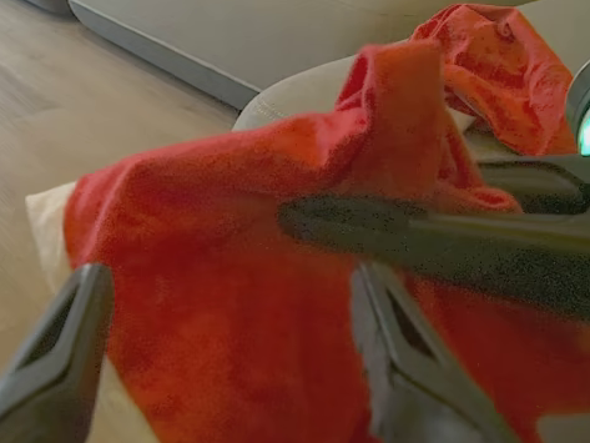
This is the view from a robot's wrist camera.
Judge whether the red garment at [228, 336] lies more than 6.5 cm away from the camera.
yep
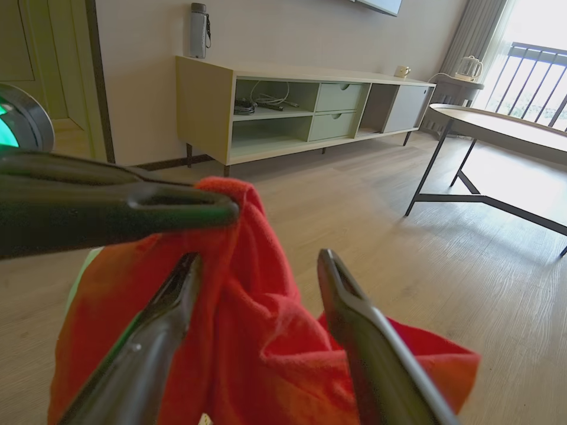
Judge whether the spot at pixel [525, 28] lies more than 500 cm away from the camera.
nope
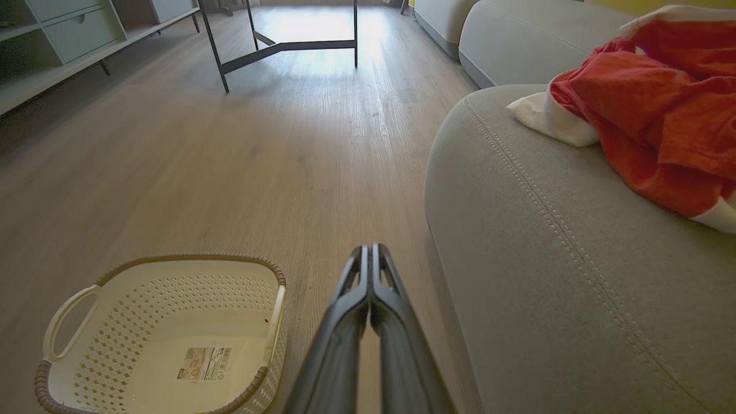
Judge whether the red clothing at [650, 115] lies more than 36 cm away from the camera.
nope
